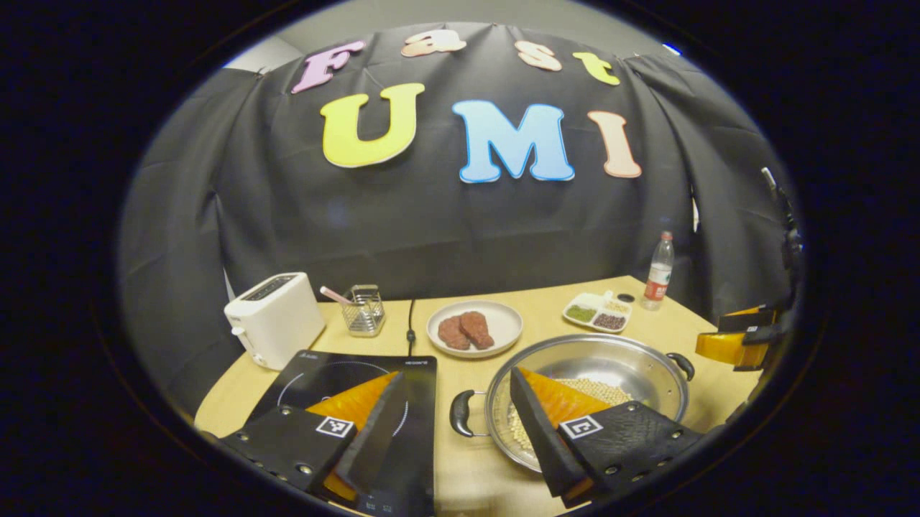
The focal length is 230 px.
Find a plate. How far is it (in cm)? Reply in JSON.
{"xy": [503, 318], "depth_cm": 54.2}
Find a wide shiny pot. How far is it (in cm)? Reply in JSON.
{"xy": [612, 360], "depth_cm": 29.0}
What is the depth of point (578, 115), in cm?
57.6
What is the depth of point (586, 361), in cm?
30.9
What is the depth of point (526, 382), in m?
0.120
